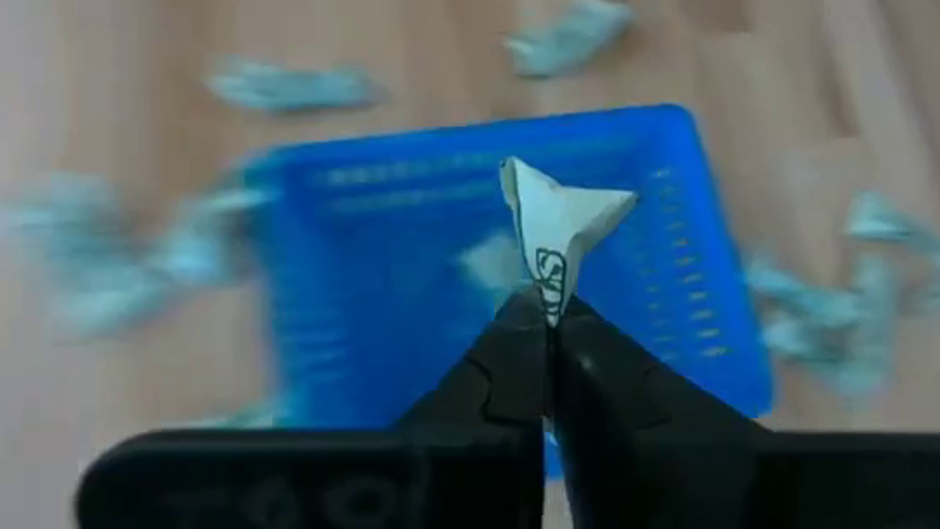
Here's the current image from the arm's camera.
camera depth of the blue tray near (340, 304) - 0.210 m.
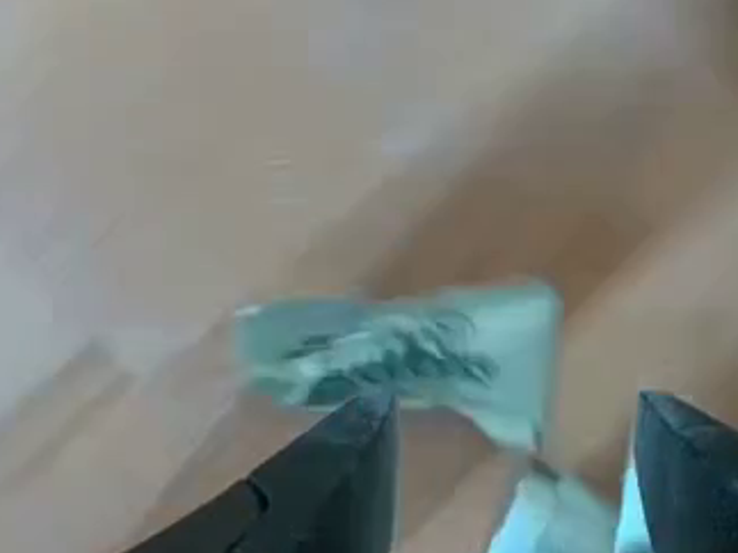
camera depth of the packet near (398, 350) - 0.127 m.
